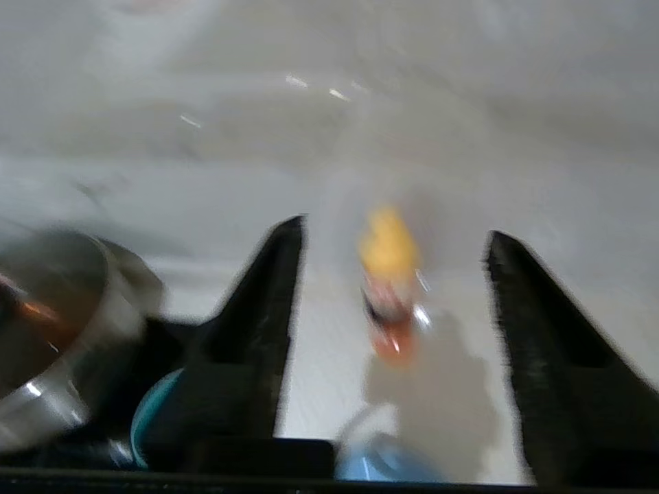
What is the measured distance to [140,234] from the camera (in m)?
0.59

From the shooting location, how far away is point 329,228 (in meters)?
0.55

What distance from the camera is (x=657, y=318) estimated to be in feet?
1.77

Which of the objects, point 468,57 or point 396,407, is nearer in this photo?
point 468,57

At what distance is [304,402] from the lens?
0.54 meters

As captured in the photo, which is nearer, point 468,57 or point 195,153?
point 468,57

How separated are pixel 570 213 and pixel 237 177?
0.37m

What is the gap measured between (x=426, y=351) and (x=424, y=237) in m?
0.15

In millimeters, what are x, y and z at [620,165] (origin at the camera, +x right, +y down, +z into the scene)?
(280, -79, 414)

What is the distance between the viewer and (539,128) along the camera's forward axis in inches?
15.70

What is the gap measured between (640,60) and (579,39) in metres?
0.05

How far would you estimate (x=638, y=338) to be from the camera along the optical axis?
528 mm

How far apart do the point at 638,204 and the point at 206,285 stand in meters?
0.54

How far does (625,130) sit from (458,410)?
13.44 inches

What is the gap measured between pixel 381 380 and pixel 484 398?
124mm

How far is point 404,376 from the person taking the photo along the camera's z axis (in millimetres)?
547

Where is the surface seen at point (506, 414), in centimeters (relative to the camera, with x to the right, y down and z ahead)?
(20.5, 19.3, 50.1)

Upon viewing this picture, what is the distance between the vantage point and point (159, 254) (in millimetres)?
620

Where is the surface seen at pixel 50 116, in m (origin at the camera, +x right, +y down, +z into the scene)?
(-0.286, -0.134, 0.473)

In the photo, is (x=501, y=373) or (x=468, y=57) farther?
(x=501, y=373)

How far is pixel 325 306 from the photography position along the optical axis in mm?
632
